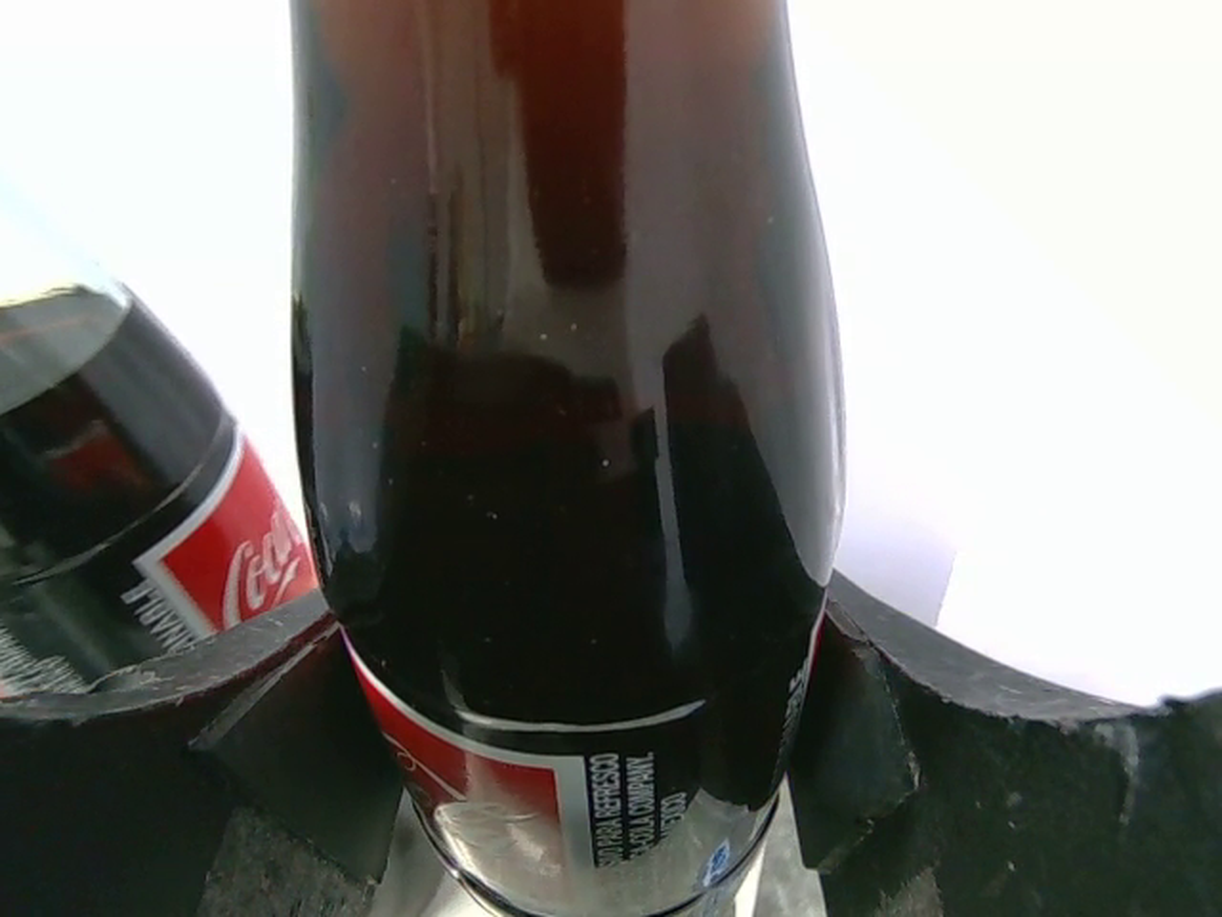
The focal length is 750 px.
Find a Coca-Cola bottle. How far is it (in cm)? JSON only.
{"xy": [566, 352], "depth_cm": 6.7}
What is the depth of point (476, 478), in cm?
7.1
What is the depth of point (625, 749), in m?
0.087
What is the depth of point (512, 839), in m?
0.099
